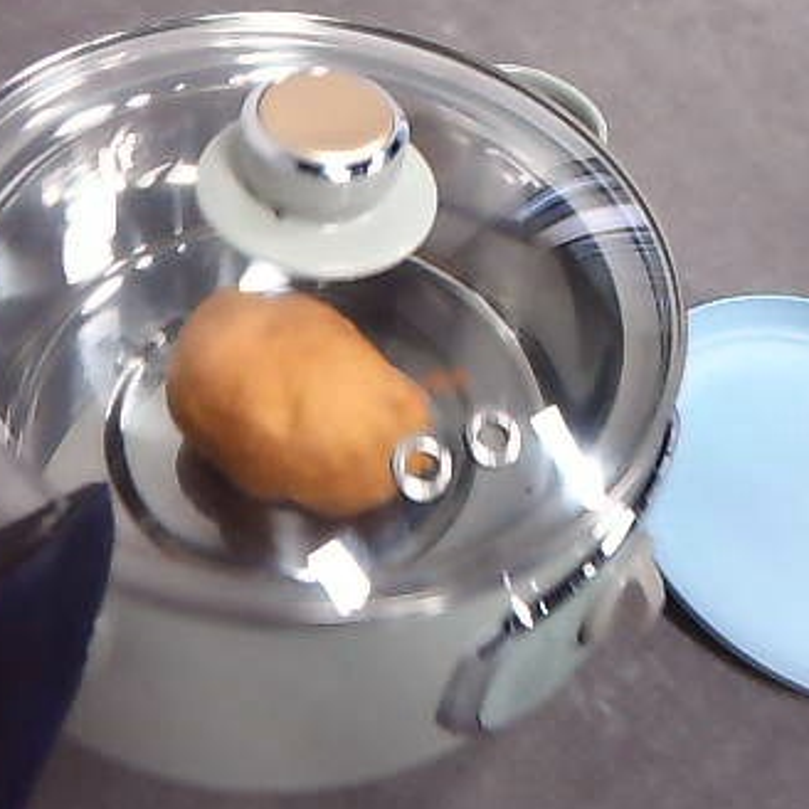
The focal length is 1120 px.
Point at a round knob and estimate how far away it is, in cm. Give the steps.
Position in the image: (319, 149)
Edge pixels: (238, 131), (402, 157)
Size in the image = sqrt((402 - 238)**2 + (157 - 131)**2) = 166 px
Actual size ~ 4.5 cm
Depth = focal length * actual size / size in the image = 1120 * 4.5 / 166 = 30.4 cm
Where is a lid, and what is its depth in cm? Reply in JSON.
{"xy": [363, 181], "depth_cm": 31.1}
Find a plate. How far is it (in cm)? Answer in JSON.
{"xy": [807, 395], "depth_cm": 53.2}
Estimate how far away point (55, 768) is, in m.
0.08
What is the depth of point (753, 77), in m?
0.71
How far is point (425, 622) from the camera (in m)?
0.29
